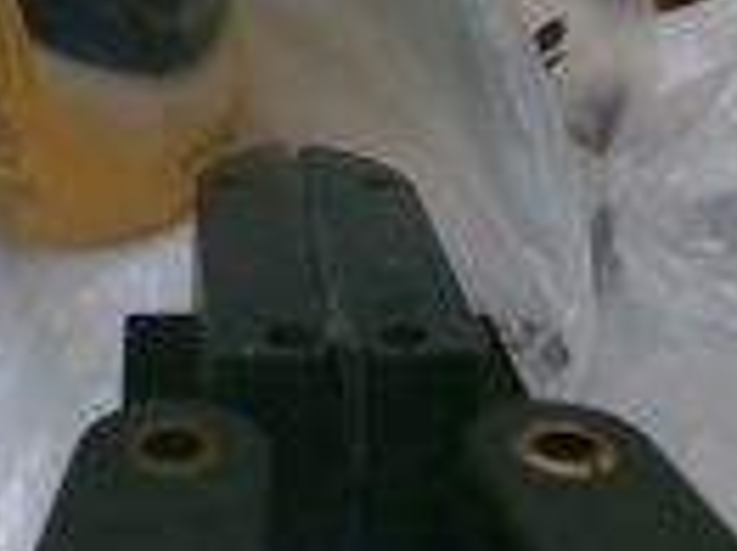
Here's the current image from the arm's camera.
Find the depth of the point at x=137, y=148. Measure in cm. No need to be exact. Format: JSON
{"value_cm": 20}
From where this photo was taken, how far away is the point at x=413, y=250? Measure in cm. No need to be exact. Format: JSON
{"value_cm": 9}
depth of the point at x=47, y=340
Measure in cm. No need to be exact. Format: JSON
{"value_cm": 20}
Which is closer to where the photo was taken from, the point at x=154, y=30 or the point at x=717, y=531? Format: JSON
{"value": "point at x=717, y=531"}
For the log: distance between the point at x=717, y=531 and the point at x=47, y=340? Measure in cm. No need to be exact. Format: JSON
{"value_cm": 15}
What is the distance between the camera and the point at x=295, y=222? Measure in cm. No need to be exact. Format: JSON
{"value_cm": 10}
